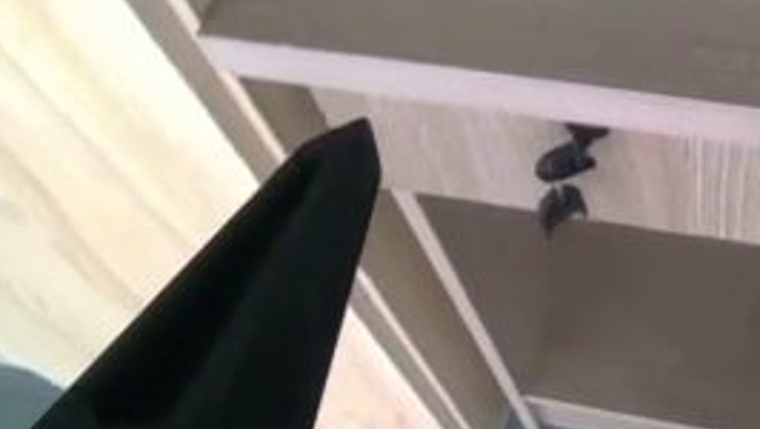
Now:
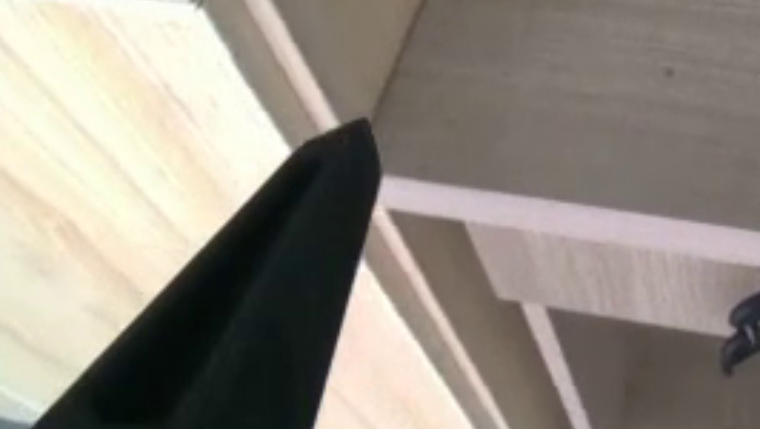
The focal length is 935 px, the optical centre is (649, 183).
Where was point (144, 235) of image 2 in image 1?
[27, 113]
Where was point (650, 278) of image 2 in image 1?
[483, 149]
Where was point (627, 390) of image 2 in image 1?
[545, 324]
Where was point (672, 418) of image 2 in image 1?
[588, 350]
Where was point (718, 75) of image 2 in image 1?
out of view
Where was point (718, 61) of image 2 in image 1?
out of view
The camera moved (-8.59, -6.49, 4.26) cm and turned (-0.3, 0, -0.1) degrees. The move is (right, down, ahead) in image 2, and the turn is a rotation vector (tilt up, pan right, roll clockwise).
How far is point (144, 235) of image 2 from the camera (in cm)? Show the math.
Match in image 1: (27, 113)
Lens distortion: too large to triangulate
Depth ≈ 43.8 cm
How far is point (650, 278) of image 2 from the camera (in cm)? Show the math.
Match in image 1: (483, 149)
Lens distortion: small
Corrected for the turn = (483, 149) rotated by (0.3, 0, 0.1) degrees = (483, 144)
Parallax in x = 483 - 650 = -167 px
Pixels from centre = 483 - 649 = -166 px
Depth = (focal length * move right - pixels from centre * move ahead) / parallax = (935 * (-8.59) - (-166) * 4.26) / (-167) = (-8031.65 - (-707.16)) / (-167) = -7324.49 / (-167) = 43.9 cm
